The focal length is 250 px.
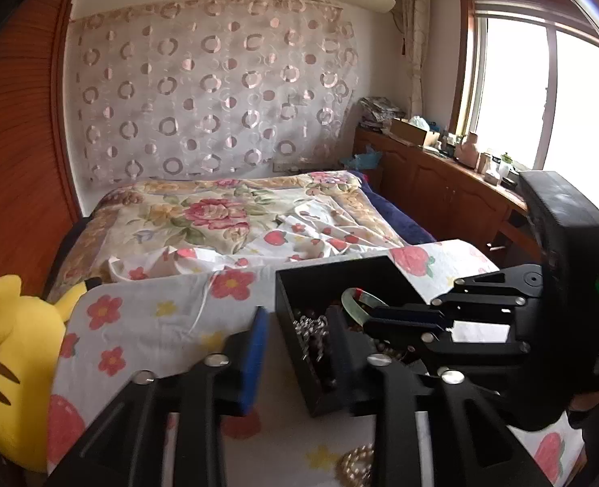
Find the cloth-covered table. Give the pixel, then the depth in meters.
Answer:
(145,319), 0.227 meters

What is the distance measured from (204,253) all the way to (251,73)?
157.8 centimetres

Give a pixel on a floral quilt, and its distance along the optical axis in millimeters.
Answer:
(218,215), 958 millimeters

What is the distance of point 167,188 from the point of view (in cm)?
108.8

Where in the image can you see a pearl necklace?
(354, 469)

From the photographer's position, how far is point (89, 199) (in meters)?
1.50

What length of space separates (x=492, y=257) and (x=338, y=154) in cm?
163.3

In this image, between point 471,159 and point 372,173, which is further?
point 372,173

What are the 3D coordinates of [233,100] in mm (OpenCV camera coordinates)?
(-494, -1085, 1607)

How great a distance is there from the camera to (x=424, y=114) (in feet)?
5.79

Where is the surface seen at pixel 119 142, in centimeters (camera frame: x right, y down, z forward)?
(-137.1, -78.8, 140.5)

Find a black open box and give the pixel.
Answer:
(290, 298)

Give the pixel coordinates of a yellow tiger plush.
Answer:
[11,363]

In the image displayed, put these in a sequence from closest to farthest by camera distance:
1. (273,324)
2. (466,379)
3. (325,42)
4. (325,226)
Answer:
(466,379) → (273,324) → (325,226) → (325,42)

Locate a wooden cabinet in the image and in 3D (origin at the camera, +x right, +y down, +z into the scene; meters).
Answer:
(438,182), at (0.899, -0.398, 1.390)

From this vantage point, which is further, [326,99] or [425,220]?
[326,99]

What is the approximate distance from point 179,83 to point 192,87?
10.5 centimetres

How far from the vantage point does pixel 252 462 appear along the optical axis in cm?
13.0

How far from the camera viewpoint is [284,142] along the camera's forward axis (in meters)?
1.94

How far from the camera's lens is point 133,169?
1578 mm

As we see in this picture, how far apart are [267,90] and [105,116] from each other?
1.28 metres

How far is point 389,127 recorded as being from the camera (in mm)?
1758

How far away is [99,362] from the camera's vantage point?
0.17 meters
